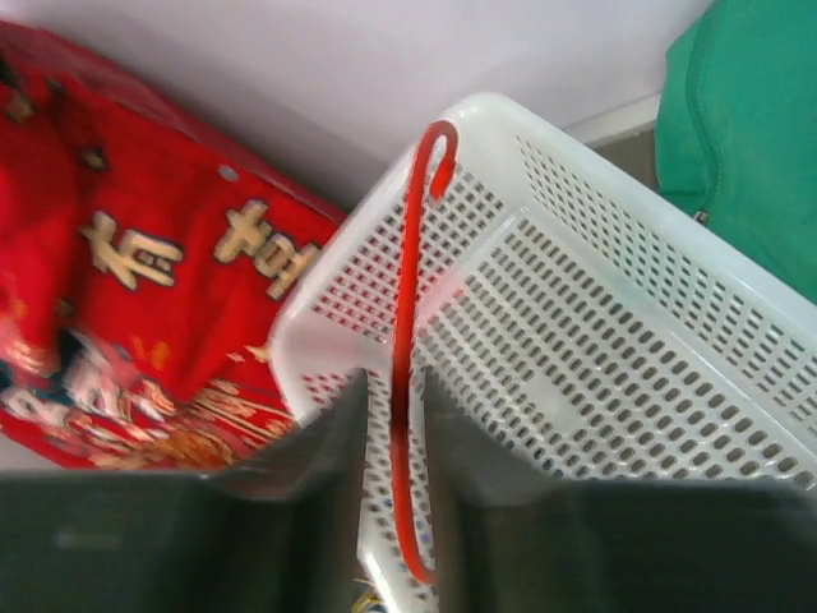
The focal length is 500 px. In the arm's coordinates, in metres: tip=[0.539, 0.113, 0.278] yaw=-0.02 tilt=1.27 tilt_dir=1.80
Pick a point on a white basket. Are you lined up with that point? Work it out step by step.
White basket: at (600, 331)
Spot straight below the gripper: (622, 428)
Gap right in the image ≈ -0.006 m
Gap up in the image ≈ 0.068 m
Image right, in the arm's axes = (cos(yaw), sin(yaw)) = (cos(-0.02), sin(-0.02)) = (1.000, -0.020)
Image up, in the arm's axes = (-sin(yaw), cos(yaw)) = (0.020, 1.000)
Move = gap right × image right + gap up × image up = -0.006 × (1.000, -0.020) + 0.068 × (0.020, 1.000) = (-0.005, 0.068) m
Target = tip + move = (0.539, 0.113) + (-0.005, 0.068) = (0.534, 0.181) m
Length of the move = √((-0.005)² + 0.068²) = 0.068 m
Lined up (within 0.02 m)? 0.068 ≥ 0.02, so no
